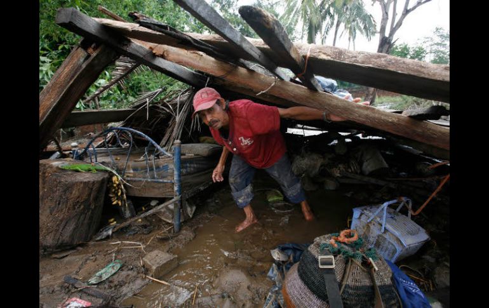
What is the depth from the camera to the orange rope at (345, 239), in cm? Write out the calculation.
Opposite edges: (329, 241), (357, 234)
Actual size across the view ~ 25.4 cm
Apparent size = sqrt((357 - 329)**2 + (241 - 234)**2) = 29 px
Focal length ~ 220 px
Depth = focal length * actual size / apparent size = 220 * 25.4 / 29 = 192.7 cm
